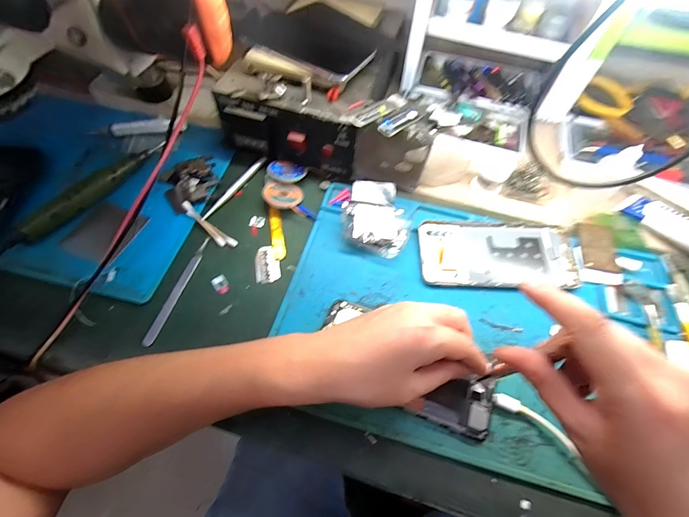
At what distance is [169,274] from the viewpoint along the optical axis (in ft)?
1.069

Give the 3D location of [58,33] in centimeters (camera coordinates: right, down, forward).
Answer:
(-25.0, -19.7, 28.0)

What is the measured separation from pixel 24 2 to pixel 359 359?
341 mm

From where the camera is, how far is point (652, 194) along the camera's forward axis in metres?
0.384

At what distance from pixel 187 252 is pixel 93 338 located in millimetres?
110

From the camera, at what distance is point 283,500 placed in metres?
0.436

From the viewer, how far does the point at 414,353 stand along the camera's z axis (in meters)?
0.214

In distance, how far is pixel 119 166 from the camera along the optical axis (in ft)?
1.200

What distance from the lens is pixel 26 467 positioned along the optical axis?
0.214m

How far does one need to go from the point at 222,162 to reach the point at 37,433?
0.308m

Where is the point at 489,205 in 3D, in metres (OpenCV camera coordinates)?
(0.178, -0.065, 0.394)

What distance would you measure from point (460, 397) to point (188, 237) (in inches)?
12.17

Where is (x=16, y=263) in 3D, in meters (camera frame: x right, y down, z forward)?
(-0.330, 0.005, 0.322)

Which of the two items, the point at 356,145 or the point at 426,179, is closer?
the point at 356,145

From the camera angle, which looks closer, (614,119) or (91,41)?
(91,41)

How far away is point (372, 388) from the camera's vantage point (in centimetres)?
21.3

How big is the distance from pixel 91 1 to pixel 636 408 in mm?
506

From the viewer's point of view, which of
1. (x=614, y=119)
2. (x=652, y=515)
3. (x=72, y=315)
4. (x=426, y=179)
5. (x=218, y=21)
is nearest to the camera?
(x=652, y=515)

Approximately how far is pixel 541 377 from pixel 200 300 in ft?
0.946

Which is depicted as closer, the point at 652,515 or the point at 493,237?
the point at 652,515

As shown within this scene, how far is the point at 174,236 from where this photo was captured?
345 millimetres

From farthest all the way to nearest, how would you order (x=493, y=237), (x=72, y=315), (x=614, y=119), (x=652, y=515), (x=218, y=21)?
(x=614, y=119) > (x=493, y=237) > (x=72, y=315) > (x=218, y=21) > (x=652, y=515)

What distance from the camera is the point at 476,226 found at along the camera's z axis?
1.173ft
